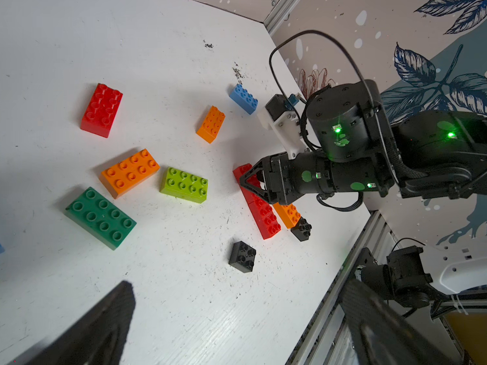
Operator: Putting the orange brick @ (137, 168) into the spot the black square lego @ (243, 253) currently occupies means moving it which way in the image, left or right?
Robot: Right.
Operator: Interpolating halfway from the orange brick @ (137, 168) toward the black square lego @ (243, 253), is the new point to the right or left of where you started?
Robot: Right.
